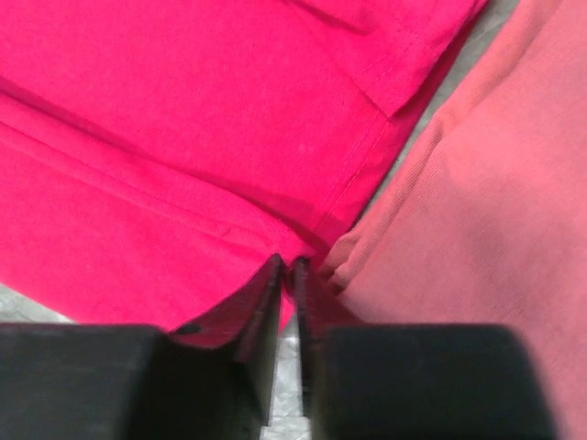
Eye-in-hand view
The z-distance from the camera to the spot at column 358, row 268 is 0.121 m.
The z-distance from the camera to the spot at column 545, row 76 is 0.106 m.
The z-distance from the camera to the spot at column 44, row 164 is 0.163 m.
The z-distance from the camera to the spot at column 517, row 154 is 0.109 m.
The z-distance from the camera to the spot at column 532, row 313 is 0.114 m.
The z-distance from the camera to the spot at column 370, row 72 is 0.140 m.
